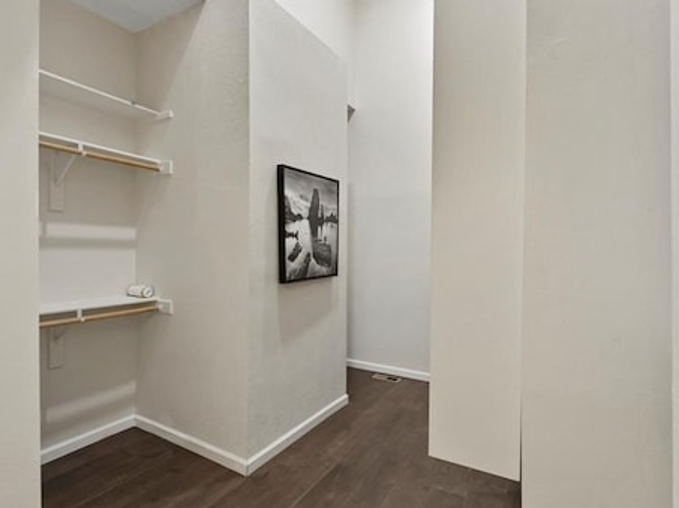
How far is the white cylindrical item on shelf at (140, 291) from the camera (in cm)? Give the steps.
Edges: (126, 291), (155, 291)
Physical size ≈ 19.1 cm
Apparent size = 155 - 126 = 29 px
Focal length ≈ 390 px
Distance = focal length * physical size / apparent size = 390 * 19.1 / 29 = 256.9 cm
